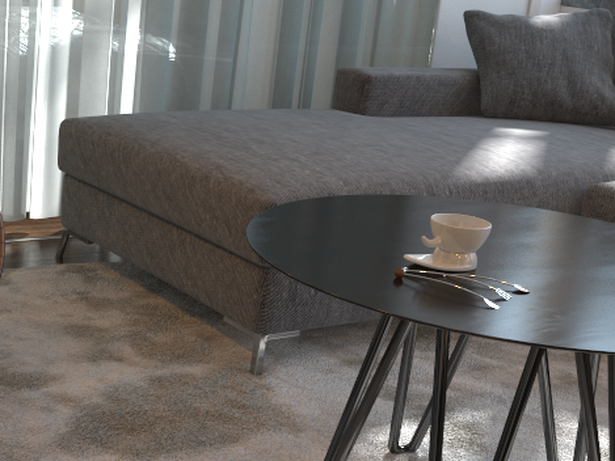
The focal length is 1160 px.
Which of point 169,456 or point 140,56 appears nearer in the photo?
point 169,456

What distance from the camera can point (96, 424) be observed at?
216 centimetres

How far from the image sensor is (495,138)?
3299 mm

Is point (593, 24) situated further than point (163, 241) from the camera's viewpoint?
Yes

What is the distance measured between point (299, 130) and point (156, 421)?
1.11 meters

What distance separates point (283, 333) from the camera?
2559 millimetres

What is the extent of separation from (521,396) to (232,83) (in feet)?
7.06

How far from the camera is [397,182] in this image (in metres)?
2.68

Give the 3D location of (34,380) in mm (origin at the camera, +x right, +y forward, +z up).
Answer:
(-561, 2338, -309)

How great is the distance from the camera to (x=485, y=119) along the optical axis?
3.67 m

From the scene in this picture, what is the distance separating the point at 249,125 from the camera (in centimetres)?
308

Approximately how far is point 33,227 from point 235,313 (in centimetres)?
107

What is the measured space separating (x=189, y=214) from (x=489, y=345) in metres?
0.83

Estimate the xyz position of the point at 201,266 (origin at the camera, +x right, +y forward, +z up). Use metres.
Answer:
(-0.24, 2.64, -0.08)

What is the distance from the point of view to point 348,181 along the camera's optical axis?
260 centimetres

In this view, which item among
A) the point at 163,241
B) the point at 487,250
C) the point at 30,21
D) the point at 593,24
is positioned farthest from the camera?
the point at 593,24

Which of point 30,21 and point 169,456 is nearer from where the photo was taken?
point 169,456

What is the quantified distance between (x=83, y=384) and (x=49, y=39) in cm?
128

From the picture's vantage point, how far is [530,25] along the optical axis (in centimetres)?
383

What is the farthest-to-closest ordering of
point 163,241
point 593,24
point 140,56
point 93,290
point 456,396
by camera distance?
point 593,24 → point 140,56 → point 93,290 → point 163,241 → point 456,396

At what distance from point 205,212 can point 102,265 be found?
0.70 m

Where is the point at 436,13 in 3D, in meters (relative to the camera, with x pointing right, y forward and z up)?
(0.44, 4.16, 0.76)

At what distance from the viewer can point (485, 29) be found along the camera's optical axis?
12.6 feet
